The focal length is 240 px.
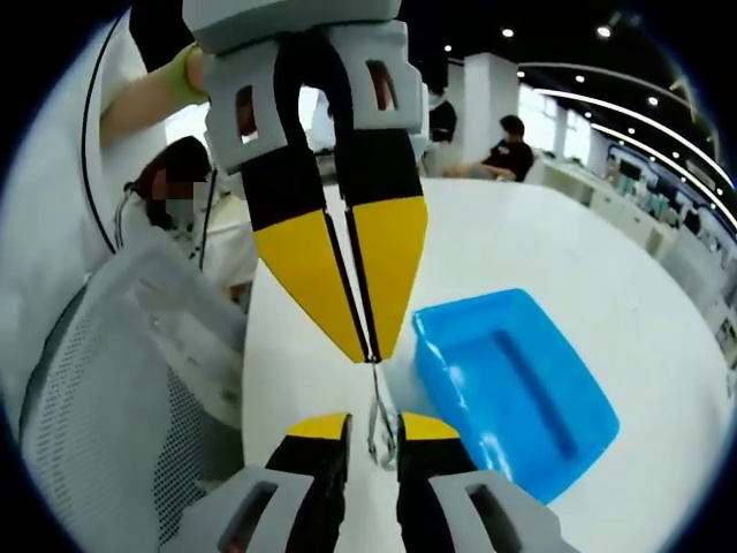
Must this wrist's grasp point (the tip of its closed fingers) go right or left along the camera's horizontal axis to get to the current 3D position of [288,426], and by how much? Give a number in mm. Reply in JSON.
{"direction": "left", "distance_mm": 71}

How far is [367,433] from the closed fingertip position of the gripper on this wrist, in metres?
0.062

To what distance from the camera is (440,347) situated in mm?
218

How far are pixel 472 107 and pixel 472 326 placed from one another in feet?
13.131

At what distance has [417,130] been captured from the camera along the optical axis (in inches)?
2.40

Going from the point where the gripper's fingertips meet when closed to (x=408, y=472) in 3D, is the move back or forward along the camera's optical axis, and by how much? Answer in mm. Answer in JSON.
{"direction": "back", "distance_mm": 62}

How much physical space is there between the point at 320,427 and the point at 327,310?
4.9 cm

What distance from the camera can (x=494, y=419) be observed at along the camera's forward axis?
0.535ft

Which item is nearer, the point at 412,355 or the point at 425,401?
the point at 425,401

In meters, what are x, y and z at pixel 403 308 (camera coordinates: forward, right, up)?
(0.070, 0.009, -0.004)

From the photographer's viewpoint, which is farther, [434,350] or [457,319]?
[457,319]

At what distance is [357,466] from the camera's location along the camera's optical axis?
0.480 ft

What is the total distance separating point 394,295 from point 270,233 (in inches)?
1.55

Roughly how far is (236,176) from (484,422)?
0.716ft

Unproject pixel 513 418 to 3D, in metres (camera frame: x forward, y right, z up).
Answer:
(0.160, 0.119, -0.105)

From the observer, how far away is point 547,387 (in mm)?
166

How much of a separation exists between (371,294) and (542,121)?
5842mm

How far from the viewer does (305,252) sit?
64 millimetres

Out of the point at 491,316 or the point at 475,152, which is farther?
the point at 475,152

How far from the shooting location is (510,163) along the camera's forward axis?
156.0 centimetres

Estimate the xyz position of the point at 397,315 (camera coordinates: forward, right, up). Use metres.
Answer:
(0.070, 0.008, -0.006)

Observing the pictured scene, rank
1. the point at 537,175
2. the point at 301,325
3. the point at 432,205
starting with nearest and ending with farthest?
the point at 301,325 < the point at 432,205 < the point at 537,175

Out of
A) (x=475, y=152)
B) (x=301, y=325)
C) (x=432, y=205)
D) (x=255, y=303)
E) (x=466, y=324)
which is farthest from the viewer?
(x=475, y=152)

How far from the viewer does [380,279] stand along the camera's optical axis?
67mm

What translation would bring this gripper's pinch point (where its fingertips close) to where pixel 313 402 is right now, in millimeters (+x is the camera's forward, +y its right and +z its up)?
(61, -52, -29)

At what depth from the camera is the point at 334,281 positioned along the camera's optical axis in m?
0.067

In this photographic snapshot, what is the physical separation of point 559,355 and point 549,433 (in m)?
0.070
